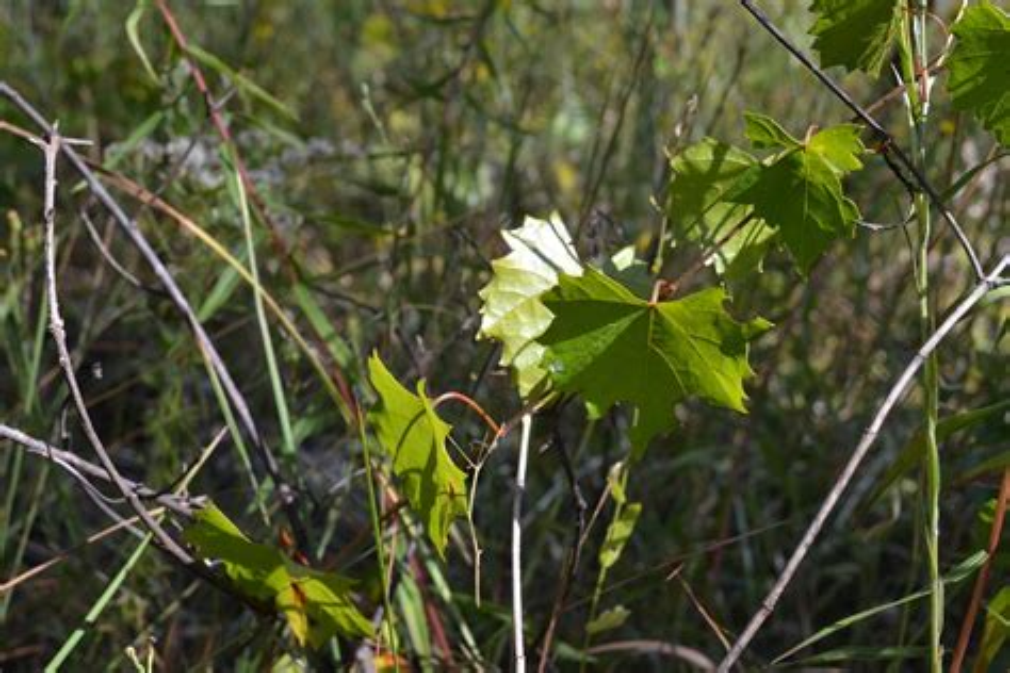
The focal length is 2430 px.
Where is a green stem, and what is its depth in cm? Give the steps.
Position in the image: (378, 537)
Edge pixels: (359, 409), (397, 669)
Span in the image = √((397 - 359)² + (669 - 409)²) = 263 px
True span ≈ 9.9 cm
Depth = focal length · true span / span in the image = 2430 · 9.9 / 263 = 91.5 cm
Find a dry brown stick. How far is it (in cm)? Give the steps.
Position in the image: (73, 375)
Edge pixels: (52, 128), (175, 559)
Span in the image = √((175 - 52)² + (559 - 128)²) = 448 px
True span ≈ 17.1 cm
Depth = focal length · true span / span in the image = 2430 · 17.1 / 448 = 92.8 cm
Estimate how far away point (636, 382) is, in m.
0.90
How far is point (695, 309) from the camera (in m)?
0.88
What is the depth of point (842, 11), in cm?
91.0
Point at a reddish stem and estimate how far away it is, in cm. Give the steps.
Position in the image: (474, 407)
Edge pixels: (444, 392), (506, 431)
Span in the image = √((506 - 444)² + (431 - 392)²) = 73 px
True span ≈ 2.7 cm
Depth = focal length · true span / span in the image = 2430 · 2.7 / 73 = 89.9 cm
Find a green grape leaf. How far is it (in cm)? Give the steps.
Position in the image: (644, 350)
Edge pixels: (548, 331), (751, 371)
Span in the image = √((751 - 548)² + (371 - 331)²) = 207 px
True span ≈ 7.5 cm
Depth = focal length · true span / span in the image = 2430 · 7.5 / 207 = 88.0 cm
